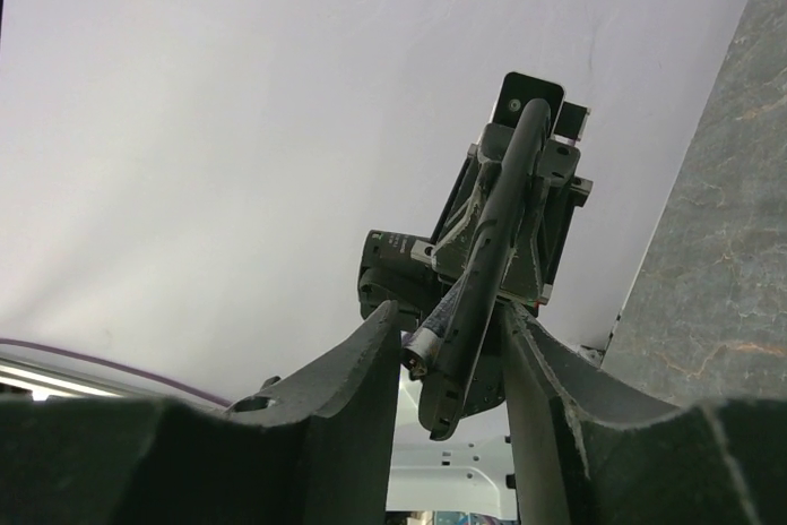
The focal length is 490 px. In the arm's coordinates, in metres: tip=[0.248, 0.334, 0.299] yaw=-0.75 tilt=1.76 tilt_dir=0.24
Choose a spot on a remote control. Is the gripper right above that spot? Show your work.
Remote control: pixel (511, 186)
Spot straight below the gripper: (451, 310)
Offset right in the image ≈ 0.038 m
Offset up in the image ≈ 0.037 m
Image right, in the arm's axes = (cos(yaw), sin(yaw)) = (cos(-0.75), sin(-0.75)) = (0.732, -0.682)
Image up, in the arm's axes = (-sin(yaw), cos(yaw)) = (0.682, 0.732)
Move = offset right * image right + offset up * image up = 0.038 * (0.732, -0.682) + 0.037 * (0.682, 0.732) = (0.053, 0.001) m
Goal = tip + move = (0.248, 0.334) + (0.053, 0.001) = (0.301, 0.335) m
Length of the move = sqrt(0.053^2 + 0.001^2) = 0.053 m
Lined up (within 0.02 m)? 0.053 >= 0.02, so no
